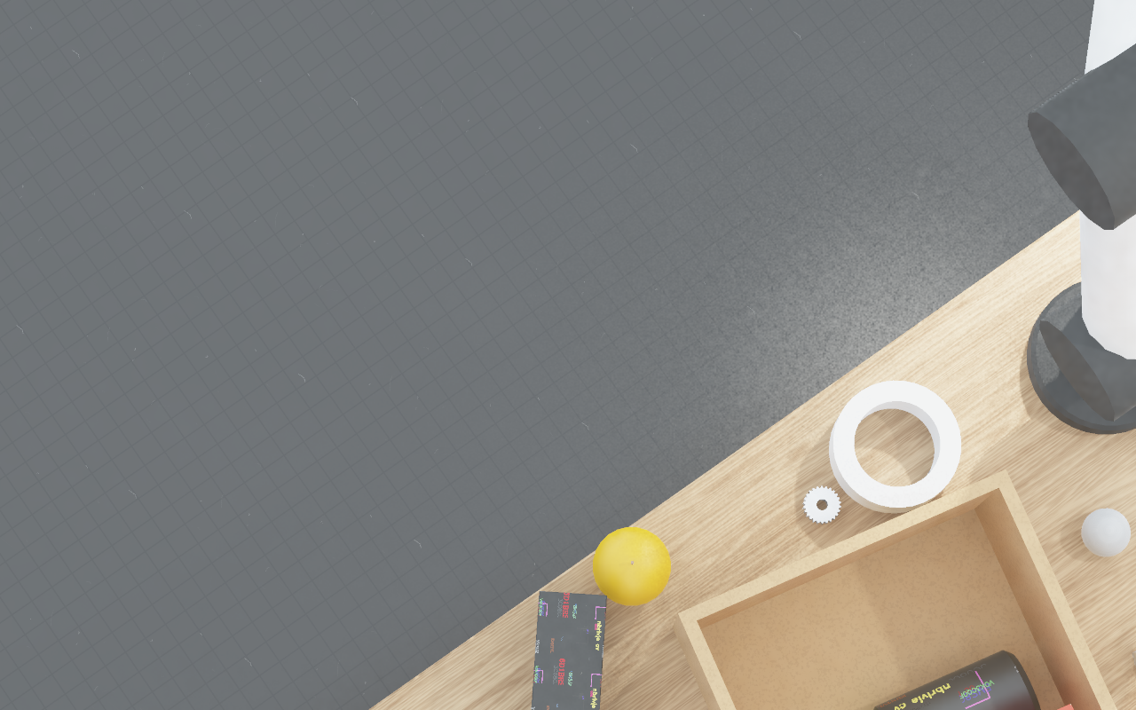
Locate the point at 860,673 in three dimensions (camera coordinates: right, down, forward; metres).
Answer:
(0.258, 0.281, 2.720)

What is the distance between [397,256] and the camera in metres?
3.48

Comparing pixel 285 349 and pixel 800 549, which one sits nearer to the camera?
pixel 800 549

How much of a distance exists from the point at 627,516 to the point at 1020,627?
788mm

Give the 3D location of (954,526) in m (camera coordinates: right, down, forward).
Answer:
(0.343, 0.153, 2.740)

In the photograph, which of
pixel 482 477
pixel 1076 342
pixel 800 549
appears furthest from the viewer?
pixel 482 477

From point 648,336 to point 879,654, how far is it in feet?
2.69

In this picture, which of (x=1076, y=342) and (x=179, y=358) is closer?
(x=1076, y=342)

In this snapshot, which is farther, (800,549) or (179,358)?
(179,358)

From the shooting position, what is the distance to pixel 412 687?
2723 mm

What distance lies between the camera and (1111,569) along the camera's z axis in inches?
107.71

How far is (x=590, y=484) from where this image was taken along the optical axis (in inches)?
135.56

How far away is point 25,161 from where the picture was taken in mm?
3505

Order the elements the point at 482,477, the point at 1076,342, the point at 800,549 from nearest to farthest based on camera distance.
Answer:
the point at 1076,342 → the point at 800,549 → the point at 482,477

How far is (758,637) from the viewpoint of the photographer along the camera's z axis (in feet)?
8.94

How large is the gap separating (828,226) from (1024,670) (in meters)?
0.88

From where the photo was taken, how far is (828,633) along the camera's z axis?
2.73 m

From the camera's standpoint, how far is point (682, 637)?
265.3 centimetres

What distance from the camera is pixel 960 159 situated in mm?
3498

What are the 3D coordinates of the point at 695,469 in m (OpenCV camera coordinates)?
(0.142, 0.128, 3.445)

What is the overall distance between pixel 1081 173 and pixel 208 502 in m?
1.47

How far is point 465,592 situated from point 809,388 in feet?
1.47

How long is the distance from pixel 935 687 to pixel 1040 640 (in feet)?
0.35
